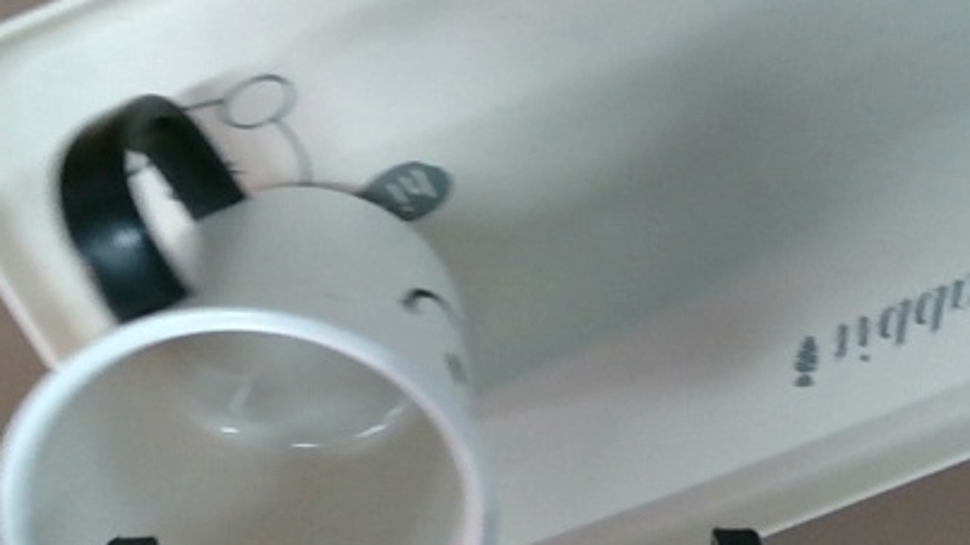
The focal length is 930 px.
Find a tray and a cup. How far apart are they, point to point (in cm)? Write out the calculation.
Tray: pixel (745, 54), depth ~ 24.7 cm
Cup: pixel (270, 421), depth ~ 27.0 cm
Difference in the image plane ~ 16.7 cm
Depth difference = 27.0 - 24.7 = 2.3 cm
Straight-line distance = sqrt(difference in the image plane**2 + depth difference**2) = sqrt(16.7**2 + 2.3**2) = 16.9 cm
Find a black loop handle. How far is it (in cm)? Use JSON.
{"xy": [138, 282], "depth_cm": 17.5}
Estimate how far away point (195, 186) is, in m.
0.224
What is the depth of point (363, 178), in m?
0.250
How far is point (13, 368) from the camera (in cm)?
26.2
